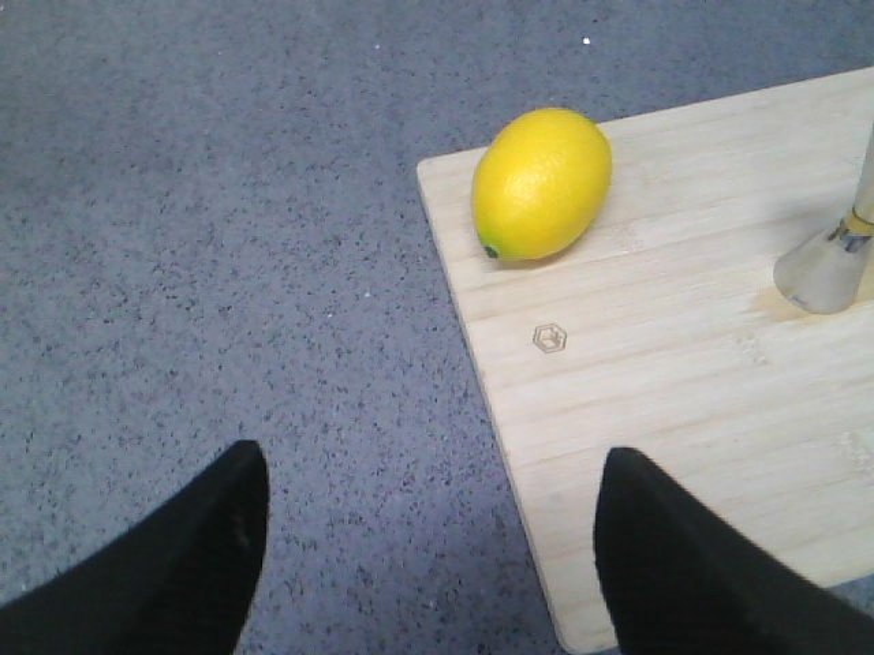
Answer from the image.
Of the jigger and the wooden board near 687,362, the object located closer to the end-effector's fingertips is the wooden board.
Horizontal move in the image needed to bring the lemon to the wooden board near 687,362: right.
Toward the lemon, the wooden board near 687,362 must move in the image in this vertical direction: up.
